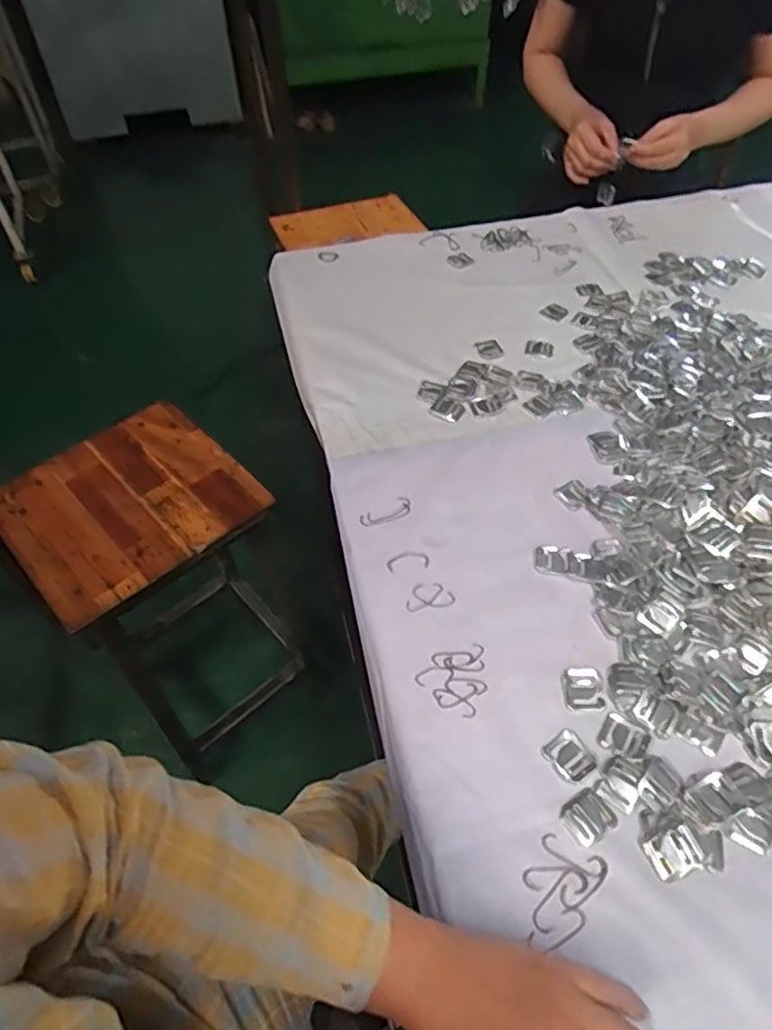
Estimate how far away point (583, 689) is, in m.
0.506
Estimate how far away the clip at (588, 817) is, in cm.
45.0
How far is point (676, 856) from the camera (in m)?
0.430
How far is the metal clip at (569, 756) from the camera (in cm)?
47.5
